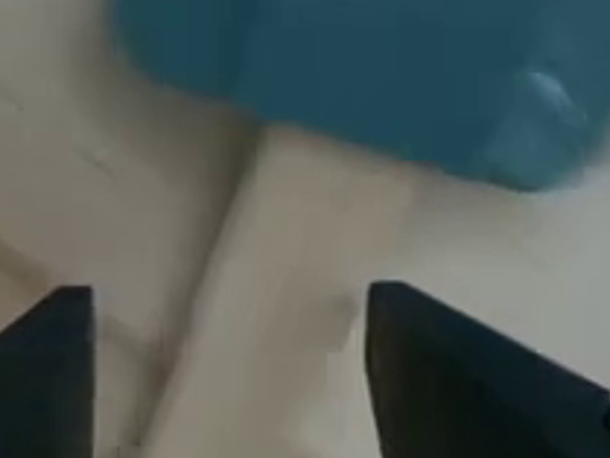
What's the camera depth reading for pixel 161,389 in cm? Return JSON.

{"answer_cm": 12}

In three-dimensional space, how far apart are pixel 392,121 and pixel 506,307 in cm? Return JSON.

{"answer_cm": 4}

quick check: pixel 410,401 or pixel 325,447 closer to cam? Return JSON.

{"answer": "pixel 410,401"}

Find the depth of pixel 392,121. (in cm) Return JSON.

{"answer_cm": 10}

